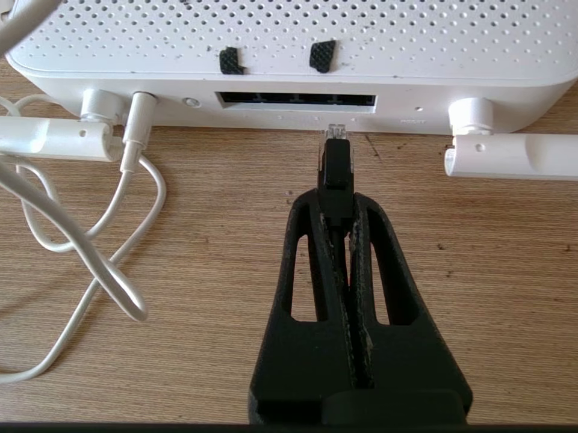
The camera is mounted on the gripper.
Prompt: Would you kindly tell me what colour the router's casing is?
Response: The router's casing is white.

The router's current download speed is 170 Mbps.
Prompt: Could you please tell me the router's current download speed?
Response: The router's current download speed is 170 Mbps.

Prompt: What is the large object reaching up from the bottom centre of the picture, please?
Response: It is a gripper with two tapering fingers.

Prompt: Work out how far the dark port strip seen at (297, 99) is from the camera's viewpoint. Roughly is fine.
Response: 0.14 metres

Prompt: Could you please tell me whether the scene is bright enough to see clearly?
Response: Yes, the scene is bright enough for everything in the main view to be seen clearly.

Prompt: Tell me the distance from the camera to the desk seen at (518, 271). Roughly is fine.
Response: 0.14 metres

